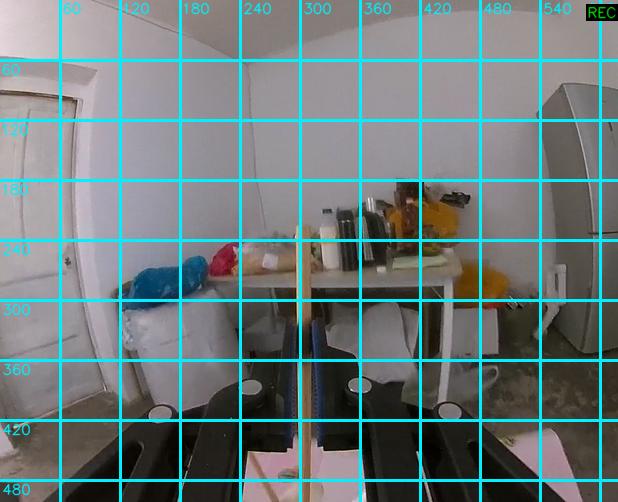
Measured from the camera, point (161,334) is 3.2 ft away.
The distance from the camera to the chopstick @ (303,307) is 0.4 ft.
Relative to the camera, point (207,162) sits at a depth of 7.1 ft.
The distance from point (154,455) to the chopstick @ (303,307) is 0.3 ft.
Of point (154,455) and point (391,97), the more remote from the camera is point (391,97).
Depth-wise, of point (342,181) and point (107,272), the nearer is point (107,272).
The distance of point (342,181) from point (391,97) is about 2.7 ft.
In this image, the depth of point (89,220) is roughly 4.2 ft.
